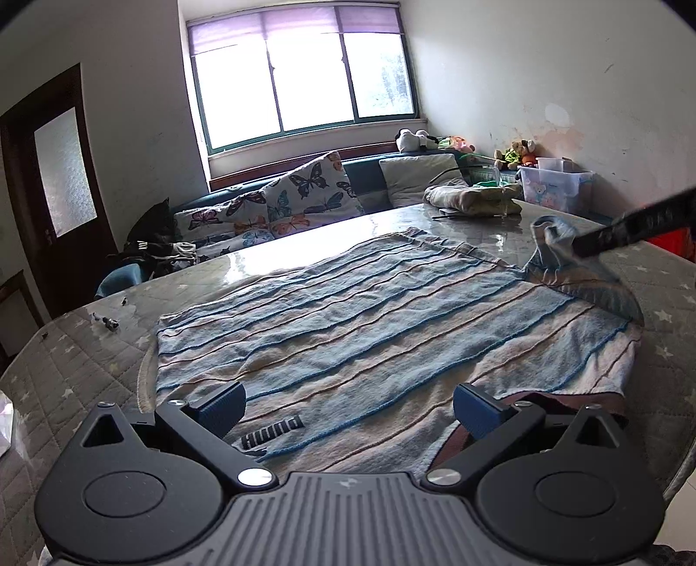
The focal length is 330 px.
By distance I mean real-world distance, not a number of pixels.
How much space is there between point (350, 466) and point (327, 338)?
14.8cm

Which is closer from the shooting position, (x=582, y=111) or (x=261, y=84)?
(x=582, y=111)

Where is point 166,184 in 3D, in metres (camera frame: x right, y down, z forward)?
(-1.209, -0.796, 1.761)

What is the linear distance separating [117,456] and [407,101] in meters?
3.436

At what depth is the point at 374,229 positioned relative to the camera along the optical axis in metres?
0.591

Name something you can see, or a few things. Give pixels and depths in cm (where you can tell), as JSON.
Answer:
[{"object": "quilted table", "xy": [65, 362]}, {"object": "folded beige garment", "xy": [474, 198], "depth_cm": 56.0}, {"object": "red stool", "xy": [674, 240]}, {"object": "raised sleeve", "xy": [561, 244]}]

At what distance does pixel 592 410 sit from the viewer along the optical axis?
0.075m

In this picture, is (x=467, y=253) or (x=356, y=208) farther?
(x=356, y=208)

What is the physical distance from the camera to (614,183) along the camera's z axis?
4.097ft

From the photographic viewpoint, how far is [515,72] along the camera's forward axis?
153.4cm

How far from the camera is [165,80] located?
1.480 meters

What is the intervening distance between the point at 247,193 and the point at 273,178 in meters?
0.206

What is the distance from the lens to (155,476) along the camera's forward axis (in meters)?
0.053

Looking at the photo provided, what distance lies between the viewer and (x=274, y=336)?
31.0 cm

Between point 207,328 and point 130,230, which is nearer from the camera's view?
point 207,328

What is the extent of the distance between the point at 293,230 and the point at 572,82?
192.6cm

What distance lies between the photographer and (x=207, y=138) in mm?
2321

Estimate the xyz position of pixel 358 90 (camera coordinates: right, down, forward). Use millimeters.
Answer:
(71, -2025, 2553)
